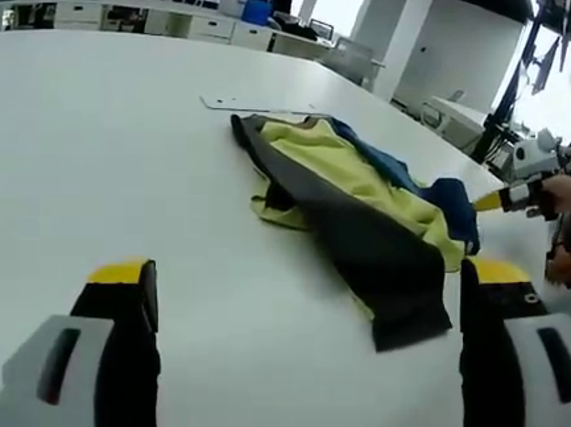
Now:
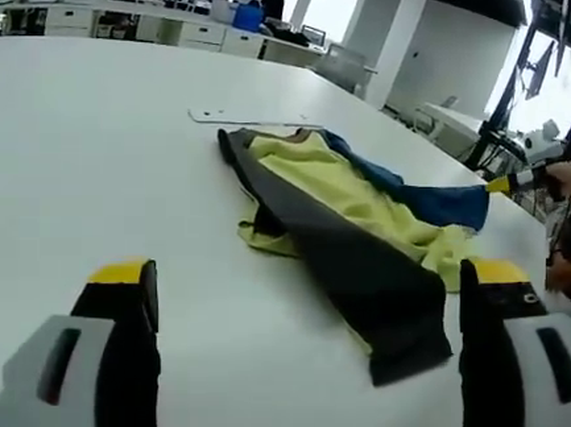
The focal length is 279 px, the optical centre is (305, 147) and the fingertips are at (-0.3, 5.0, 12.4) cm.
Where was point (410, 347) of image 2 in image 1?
[410, 316]
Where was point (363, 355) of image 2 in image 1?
[366, 320]
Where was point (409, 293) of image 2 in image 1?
[410, 268]
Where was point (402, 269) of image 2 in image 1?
[404, 242]
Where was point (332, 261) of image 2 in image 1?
[339, 233]
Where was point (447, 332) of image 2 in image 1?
[446, 305]
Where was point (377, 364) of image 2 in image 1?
[379, 331]
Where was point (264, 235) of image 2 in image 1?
[275, 209]
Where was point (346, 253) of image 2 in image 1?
[352, 226]
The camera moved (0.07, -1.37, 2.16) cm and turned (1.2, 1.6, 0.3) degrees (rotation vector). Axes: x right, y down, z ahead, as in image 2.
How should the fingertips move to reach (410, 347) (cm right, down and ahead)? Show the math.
In image 1: (410, 316)
Lens distortion: too large to triangulate
Depth by eye ~ 17.0 cm
Right of the camera ~ 8.5 cm
Down from the camera ~ 16.1 cm
From the fingertips = (right, down, depth) - fingertips = (8.5, 16.1, 17.0) - (-0.3, 5.0, 12.4) = (8.8, 11.1, 4.6) cm
Is that point where the fingertips would close? no
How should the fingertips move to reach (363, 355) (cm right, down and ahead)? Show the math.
In image 1: (366, 320)
Lens distortion: too large to triangulate
Depth by eye ~ 16.9 cm
Right of the camera ~ 4.5 cm
Down from the camera ~ 16.2 cm
From the fingertips = (right, down, depth) - fingertips = (4.5, 16.2, 16.9) - (-0.3, 5.0, 12.4) = (4.8, 11.2, 4.5) cm
Is that point where the fingertips would close? no
